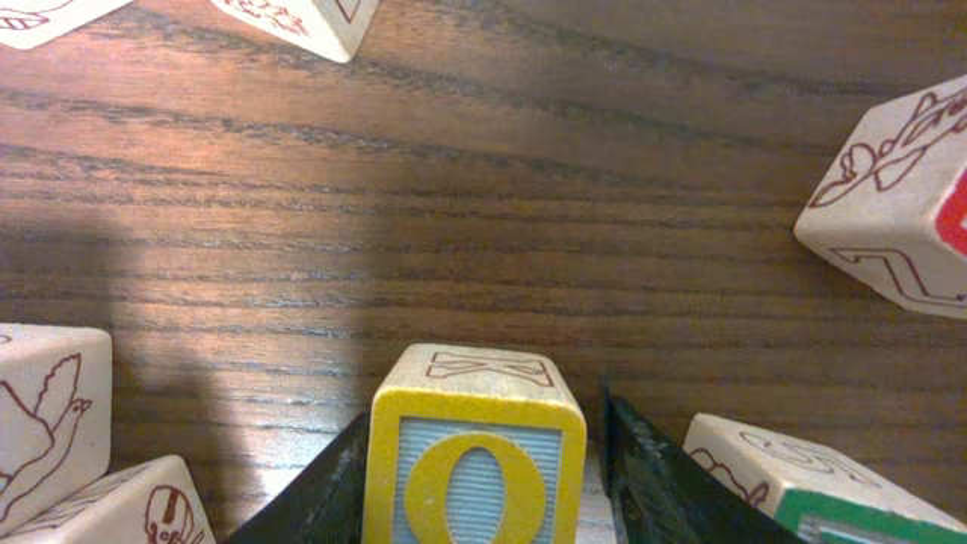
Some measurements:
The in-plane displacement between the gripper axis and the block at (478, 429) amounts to 0.0 cm right and 1.9 cm up.
